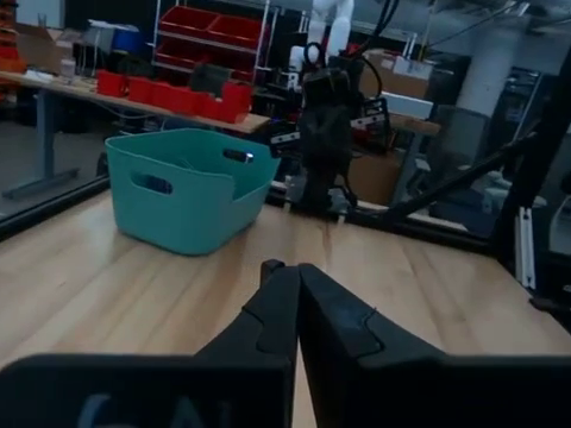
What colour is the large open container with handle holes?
It is teal green.
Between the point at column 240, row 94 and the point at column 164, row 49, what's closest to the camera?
Looks like the point at column 240, row 94.
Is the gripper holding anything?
No, the gripper isn't holding anything.
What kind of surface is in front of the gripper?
It is a light wooden tabletop.
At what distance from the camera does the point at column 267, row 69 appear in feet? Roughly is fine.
It's about 11 ft away.
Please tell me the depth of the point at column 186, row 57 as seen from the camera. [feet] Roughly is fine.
Roughly 12 ft.
